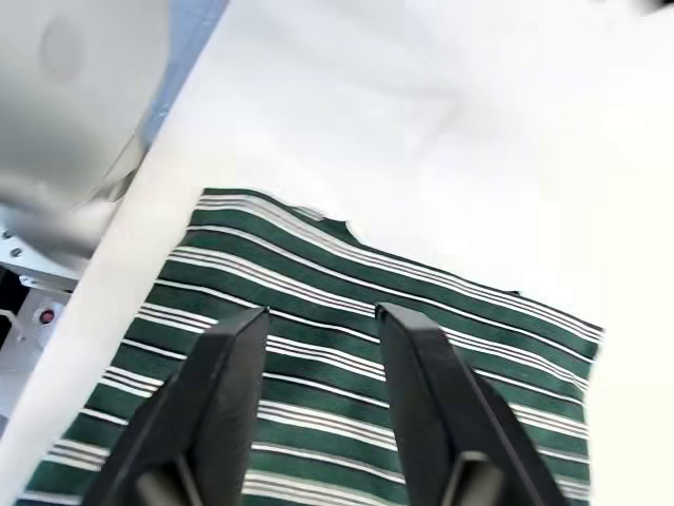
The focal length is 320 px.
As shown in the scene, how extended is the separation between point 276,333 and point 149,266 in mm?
86

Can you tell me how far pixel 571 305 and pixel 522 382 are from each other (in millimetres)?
86

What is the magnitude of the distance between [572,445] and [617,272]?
161 mm

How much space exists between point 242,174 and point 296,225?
0.171 ft

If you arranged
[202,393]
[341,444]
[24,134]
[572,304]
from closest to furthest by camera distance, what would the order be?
[202,393] → [24,134] → [341,444] → [572,304]

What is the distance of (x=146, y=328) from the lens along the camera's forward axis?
0.592 ft

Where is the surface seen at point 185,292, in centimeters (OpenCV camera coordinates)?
(-8.8, 0.9, 18.9)

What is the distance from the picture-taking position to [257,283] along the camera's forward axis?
20.0 cm

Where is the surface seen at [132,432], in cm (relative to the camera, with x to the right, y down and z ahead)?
(-3.9, 3.0, 6.1)

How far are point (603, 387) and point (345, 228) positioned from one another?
0.761 ft

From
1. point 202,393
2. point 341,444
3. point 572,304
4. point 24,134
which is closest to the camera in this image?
point 202,393

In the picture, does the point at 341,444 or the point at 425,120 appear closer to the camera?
the point at 341,444

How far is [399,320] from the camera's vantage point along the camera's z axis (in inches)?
3.14

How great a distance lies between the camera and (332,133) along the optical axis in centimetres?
25.5

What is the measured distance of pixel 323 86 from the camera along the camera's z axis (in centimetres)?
26.8

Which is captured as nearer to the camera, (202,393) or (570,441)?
(202,393)

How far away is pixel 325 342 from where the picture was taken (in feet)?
0.656

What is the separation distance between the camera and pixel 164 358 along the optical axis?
17.7cm

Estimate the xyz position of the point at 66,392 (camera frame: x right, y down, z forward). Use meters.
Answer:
(-0.141, 0.061, 0.168)

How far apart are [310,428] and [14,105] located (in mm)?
203

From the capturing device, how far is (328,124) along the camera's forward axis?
256 millimetres

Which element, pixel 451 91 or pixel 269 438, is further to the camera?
pixel 451 91

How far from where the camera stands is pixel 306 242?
21.7 cm
